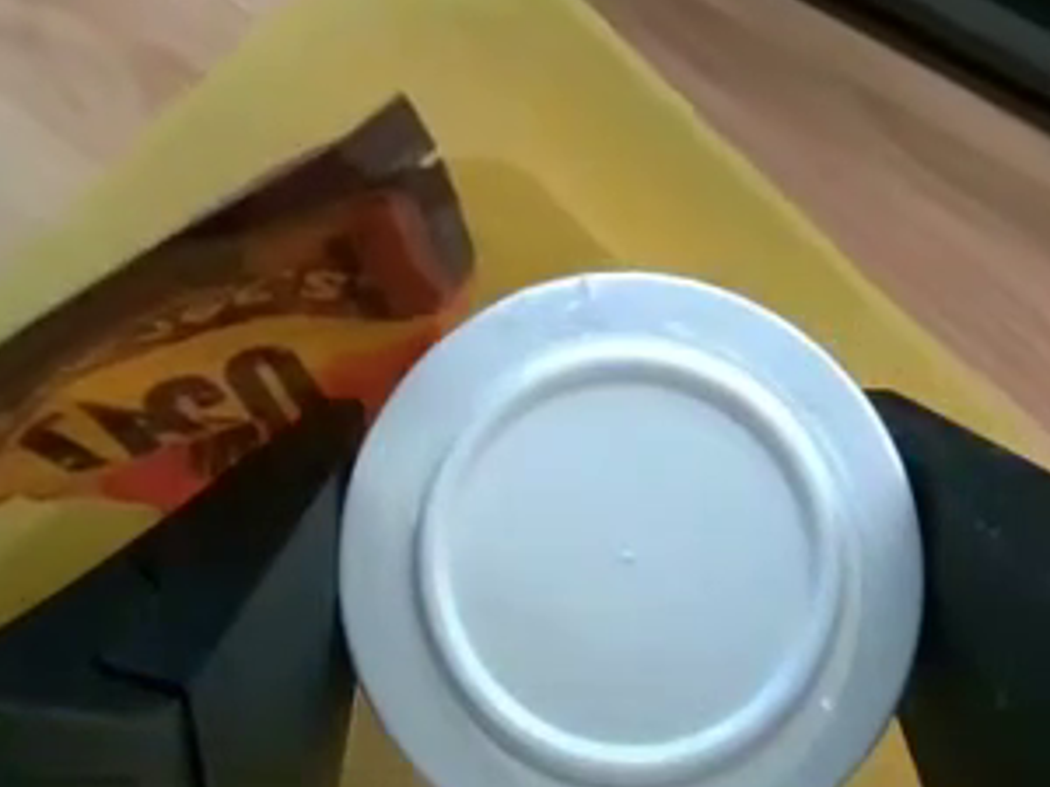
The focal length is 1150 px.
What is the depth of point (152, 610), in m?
0.066
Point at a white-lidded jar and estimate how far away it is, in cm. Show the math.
Location: (631, 550)
Endpoints: (422, 361), (843, 781)
Apparent span = sqrt((843 - 422)**2 + (781 - 361)**2) = 595 px
Physical span ~ 4.4 cm
Depth = focal length * physical span / apparent span = 1150 * 4.4 / 595 = 8.5 cm
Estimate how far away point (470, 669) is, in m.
0.083
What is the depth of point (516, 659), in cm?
8.4
